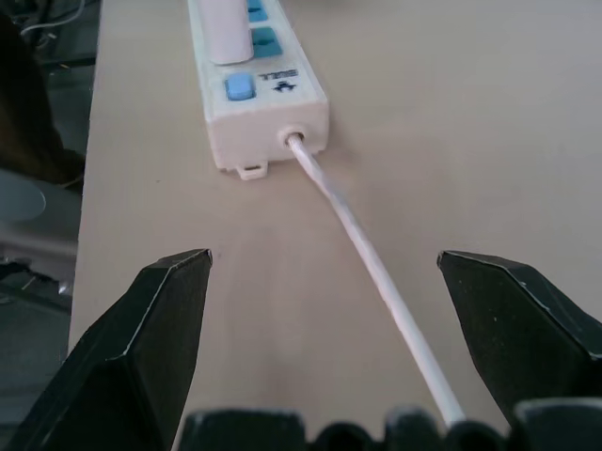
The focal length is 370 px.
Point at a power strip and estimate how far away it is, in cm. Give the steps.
Location: (264, 99)
Opposite edges: (202, 92), (314, 74)
Size in pixels = √((314 − 202)² + (92 − 74)²) = 113 px
Actual size ≈ 5.5 cm
Depth = focal length × actual size / size in pixels = 370 × 5.5 / 113 = 18.0 cm
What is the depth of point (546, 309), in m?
0.06
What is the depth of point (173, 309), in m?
0.07
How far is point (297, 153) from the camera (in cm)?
17.4
